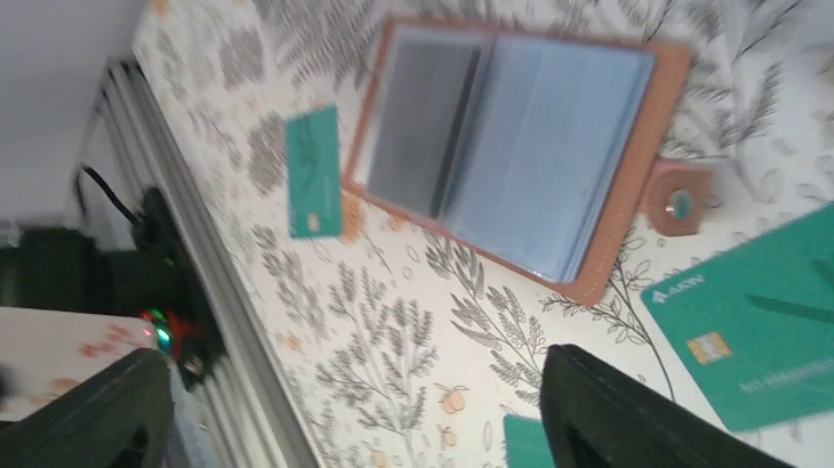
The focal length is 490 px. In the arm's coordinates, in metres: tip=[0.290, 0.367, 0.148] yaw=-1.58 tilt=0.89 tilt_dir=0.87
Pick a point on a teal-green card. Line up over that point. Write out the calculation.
Teal-green card: pixel (314, 206)
Spot straight below the gripper: (611, 299)
Offset right in the picture: about -0.182 m
Offset up in the picture: about 0.045 m
Picture right, in the arm's axes = (cos(yaw), sin(yaw)) = (cos(-1.58), sin(-1.58)) = (-0.009, -1.000)
Picture up, in the arm's axes = (-sin(yaw), cos(yaw)) = (1.000, -0.009)
Move = offset right * picture right + offset up * picture up = -0.182 * (-0.009, -1.000) + 0.045 * (1.000, -0.009) = (0.047, 0.182) m
Target = tip + move = (0.290, 0.367) + (0.047, 0.182) = (0.337, 0.549) m
Length of the move = sqrt(0.047^2 + 0.182^2) = 0.188 m
Already lined up (within 0.02 m)? 0.188 >= 0.02, so no
